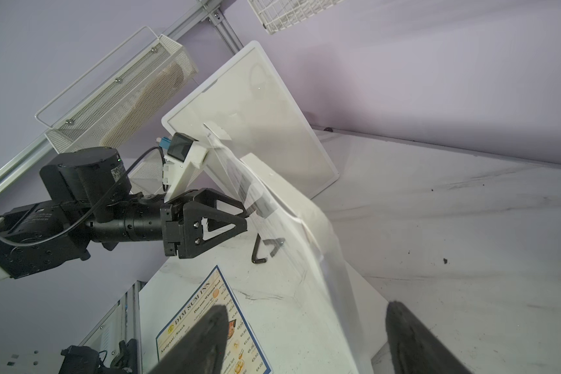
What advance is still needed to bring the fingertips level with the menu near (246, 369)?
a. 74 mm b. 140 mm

b

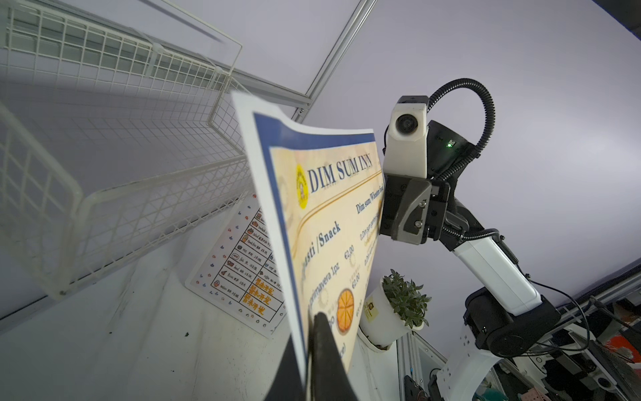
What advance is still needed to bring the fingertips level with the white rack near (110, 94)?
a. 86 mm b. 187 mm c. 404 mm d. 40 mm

b

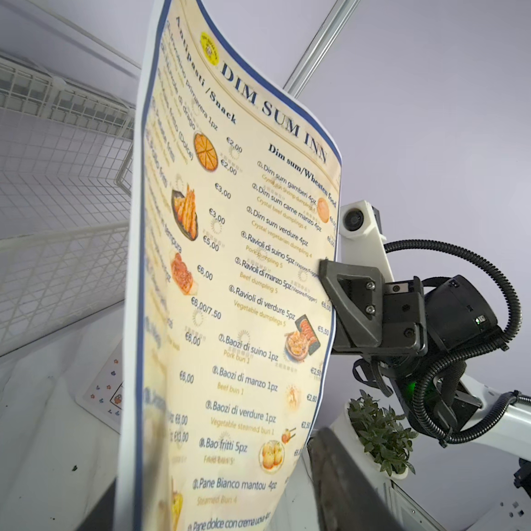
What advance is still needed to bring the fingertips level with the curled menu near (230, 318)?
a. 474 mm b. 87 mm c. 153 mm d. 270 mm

b

